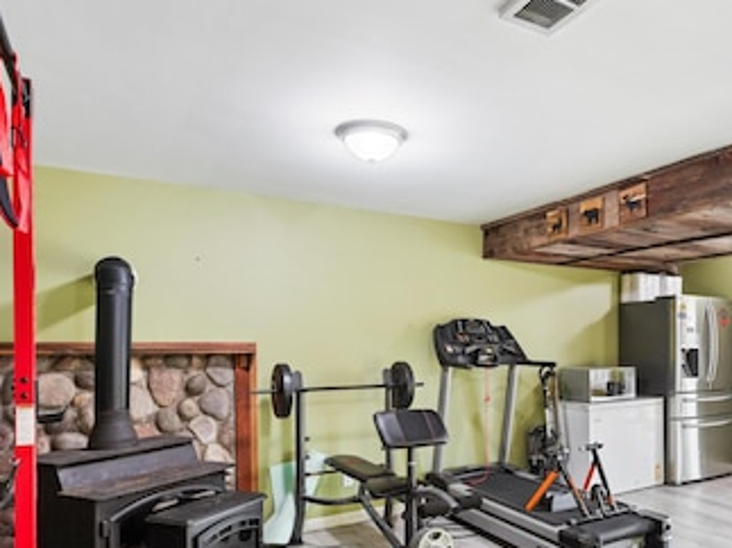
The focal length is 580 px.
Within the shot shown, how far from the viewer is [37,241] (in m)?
4.17

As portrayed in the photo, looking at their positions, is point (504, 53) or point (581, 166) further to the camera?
point (581, 166)

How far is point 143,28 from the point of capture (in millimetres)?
2404

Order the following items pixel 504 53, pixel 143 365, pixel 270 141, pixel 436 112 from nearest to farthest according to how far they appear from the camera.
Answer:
pixel 504 53 → pixel 436 112 → pixel 270 141 → pixel 143 365

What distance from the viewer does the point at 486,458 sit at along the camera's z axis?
5.18 metres

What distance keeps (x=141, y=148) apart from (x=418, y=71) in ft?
6.36

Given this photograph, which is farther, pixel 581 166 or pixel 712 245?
pixel 712 245

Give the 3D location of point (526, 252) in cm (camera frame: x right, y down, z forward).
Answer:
(146, -18, 497)

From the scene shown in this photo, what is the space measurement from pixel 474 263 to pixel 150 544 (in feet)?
11.6

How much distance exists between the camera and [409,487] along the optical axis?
11.1ft

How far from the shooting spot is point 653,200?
355 centimetres

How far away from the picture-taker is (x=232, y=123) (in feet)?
10.8

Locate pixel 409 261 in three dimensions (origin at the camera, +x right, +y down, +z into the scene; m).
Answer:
(0.43, -0.09, 5.08)

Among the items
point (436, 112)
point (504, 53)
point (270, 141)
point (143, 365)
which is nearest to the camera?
point (504, 53)

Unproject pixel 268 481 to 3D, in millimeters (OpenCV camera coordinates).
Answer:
(-683, 1585, 4431)

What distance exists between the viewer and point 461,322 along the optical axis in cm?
494

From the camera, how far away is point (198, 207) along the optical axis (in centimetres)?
452

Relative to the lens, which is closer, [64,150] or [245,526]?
[245,526]

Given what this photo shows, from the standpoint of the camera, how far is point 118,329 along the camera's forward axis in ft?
12.0

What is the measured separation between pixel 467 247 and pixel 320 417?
2021mm

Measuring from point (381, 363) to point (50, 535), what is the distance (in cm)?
257

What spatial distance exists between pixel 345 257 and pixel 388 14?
113 inches

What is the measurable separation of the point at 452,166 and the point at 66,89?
199 cm
